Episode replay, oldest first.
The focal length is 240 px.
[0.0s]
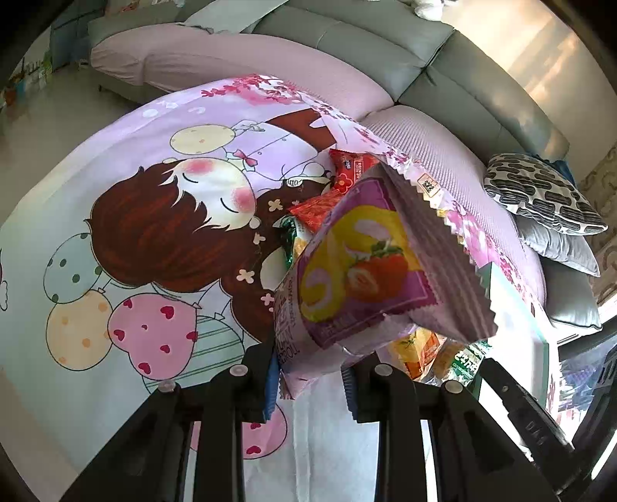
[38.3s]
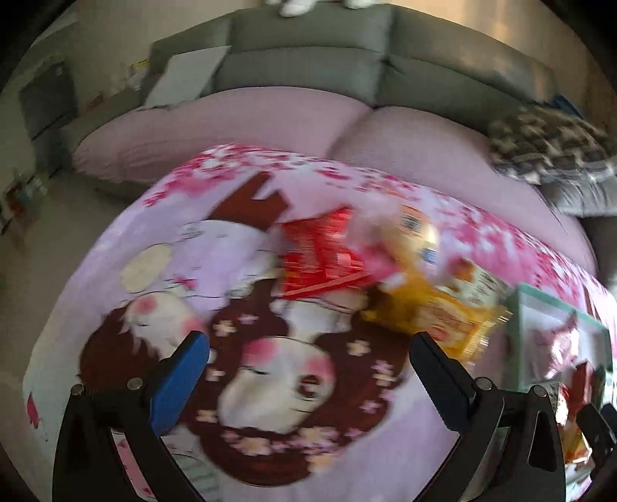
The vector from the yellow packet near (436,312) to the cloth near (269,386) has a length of 13.2 cm.
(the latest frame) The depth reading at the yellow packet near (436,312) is 14.4 cm.
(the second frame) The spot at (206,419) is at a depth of 13.9 cm.
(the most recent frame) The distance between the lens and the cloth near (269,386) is 16.0 cm.
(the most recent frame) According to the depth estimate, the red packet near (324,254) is 18.3 cm from the camera.
